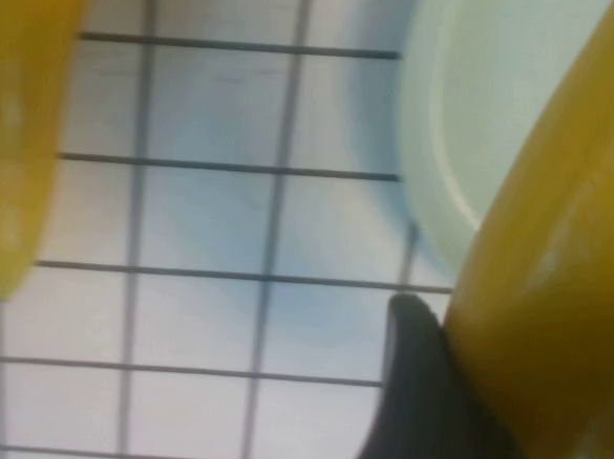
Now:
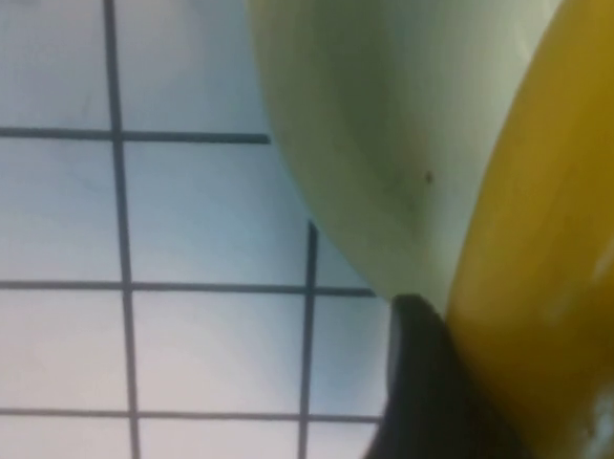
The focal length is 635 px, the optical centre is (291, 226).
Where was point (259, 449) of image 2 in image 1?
[353, 411]
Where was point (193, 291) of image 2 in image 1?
[314, 284]
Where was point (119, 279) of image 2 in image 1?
[260, 272]
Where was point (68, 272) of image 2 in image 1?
[224, 265]
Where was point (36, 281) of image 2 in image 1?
[199, 271]
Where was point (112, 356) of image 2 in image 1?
[248, 331]
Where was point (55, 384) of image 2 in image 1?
[203, 351]
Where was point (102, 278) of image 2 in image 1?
[248, 270]
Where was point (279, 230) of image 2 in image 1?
[383, 240]
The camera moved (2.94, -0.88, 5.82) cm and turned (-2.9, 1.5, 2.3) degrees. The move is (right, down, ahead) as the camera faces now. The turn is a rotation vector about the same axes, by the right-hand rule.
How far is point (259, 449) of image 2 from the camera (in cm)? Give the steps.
In image 1: (353, 411)
Lens distortion: small
Without the rotation = (353, 411) rotated by (2.9, -1.5, -2.3) degrees = (342, 374)
Parallax in x = 342 - 259 = 83 px
Pixels from centre = 342 - 291 = 51 px
Depth = (focal length * move right - pixels from centre * move ahead) / parallax = (635 * 2.94 - 51 * 5.82) / 83 = (1866.9 - 296.82) / 83 = 1570.08 / 83 = 18.9 cm
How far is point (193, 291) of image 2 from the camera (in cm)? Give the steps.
In image 1: (314, 284)
Lens distortion: small
Without the rotation = (314, 284) rotated by (2.9, -1.5, -2.3) degrees = (299, 251)
Parallax in x = 299 - 193 = 106 px
Pixels from centre = 299 - 291 = 8 px
Depth = (focal length * move right - pixels from centre * move ahead) / parallax = (635 * 2.94 - 8 * 5.82) / 106 = (1866.9 - 46.56) / 106 = 1820.34 / 106 = 17.2 cm
